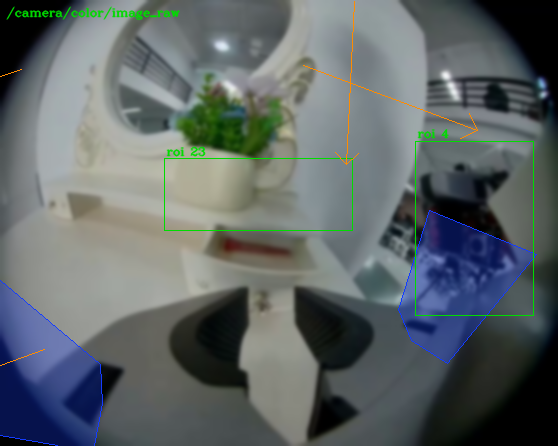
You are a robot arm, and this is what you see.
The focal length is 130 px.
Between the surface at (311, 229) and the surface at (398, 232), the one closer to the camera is the surface at (311, 229).
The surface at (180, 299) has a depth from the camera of 14 cm.
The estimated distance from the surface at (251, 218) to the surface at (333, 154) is 29 cm.
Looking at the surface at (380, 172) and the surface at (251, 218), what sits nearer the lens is the surface at (251, 218).
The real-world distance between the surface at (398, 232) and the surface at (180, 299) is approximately 560 cm.
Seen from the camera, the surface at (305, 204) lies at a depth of 36 cm.
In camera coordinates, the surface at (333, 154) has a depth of 31 cm.
